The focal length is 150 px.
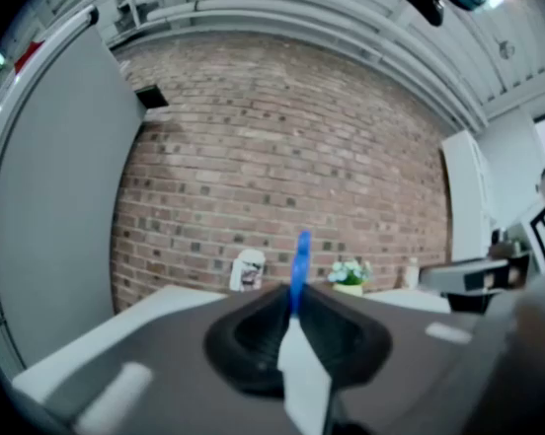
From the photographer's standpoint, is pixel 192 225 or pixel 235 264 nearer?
pixel 235 264

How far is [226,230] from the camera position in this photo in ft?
1.909

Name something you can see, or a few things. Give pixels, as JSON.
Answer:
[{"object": "scissors", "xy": [299, 262]}]

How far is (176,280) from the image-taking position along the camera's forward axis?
54.6 centimetres

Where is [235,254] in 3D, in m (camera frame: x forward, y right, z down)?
(0.578, -0.146, 0.147)

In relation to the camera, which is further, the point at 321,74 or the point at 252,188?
the point at 321,74

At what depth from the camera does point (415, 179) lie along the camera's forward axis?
27.86 inches

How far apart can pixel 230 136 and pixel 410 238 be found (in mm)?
1123

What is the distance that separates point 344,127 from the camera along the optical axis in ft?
2.204

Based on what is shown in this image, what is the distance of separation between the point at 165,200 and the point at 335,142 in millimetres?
831

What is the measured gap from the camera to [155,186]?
565 mm

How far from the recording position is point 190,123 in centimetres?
59.6

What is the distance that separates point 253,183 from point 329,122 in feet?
1.722

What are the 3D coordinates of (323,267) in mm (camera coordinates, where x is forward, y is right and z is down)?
(605, 217, 222)

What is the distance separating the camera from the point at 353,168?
0.657 metres

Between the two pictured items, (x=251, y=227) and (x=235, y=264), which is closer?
(x=235, y=264)

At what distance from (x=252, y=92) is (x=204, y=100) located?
0.247 meters

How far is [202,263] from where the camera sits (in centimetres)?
56.3
